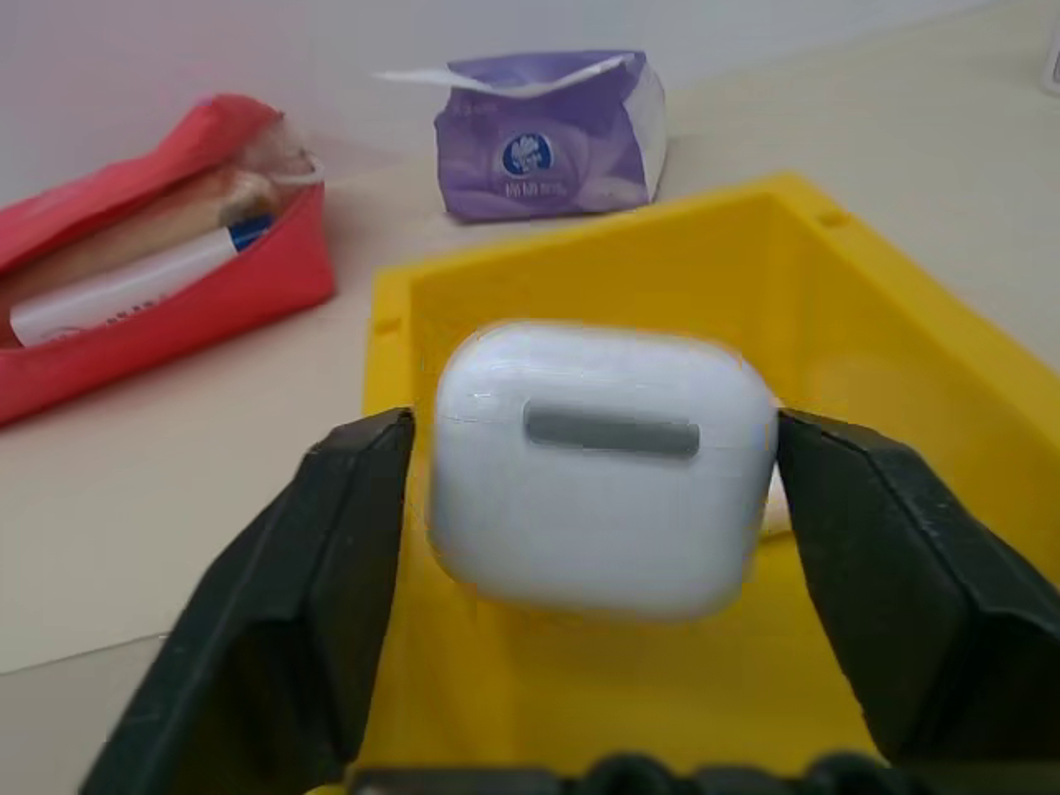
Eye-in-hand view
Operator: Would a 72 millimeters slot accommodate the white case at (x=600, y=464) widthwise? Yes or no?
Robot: yes
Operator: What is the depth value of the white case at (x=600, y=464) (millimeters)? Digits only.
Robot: 96
